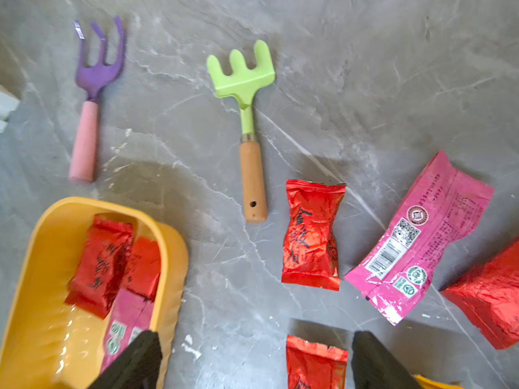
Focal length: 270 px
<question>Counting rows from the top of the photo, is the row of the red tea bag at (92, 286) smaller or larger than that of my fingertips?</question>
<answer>smaller</answer>
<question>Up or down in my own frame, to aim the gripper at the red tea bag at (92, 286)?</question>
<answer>down</answer>
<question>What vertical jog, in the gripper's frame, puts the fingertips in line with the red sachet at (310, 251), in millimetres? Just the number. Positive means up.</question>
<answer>-62</answer>
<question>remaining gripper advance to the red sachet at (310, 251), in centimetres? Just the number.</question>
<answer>12.9</answer>
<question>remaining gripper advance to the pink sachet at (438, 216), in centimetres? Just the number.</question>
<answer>12.2</answer>
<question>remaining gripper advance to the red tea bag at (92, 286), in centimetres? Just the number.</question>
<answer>15.3</answer>
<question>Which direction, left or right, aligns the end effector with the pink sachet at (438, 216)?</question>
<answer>right</answer>
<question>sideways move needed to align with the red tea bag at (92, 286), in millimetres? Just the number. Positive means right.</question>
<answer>-170</answer>
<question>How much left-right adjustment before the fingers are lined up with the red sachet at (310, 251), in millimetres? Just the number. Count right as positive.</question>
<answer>+53</answer>
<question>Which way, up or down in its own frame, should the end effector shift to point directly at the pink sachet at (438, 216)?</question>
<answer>down</answer>
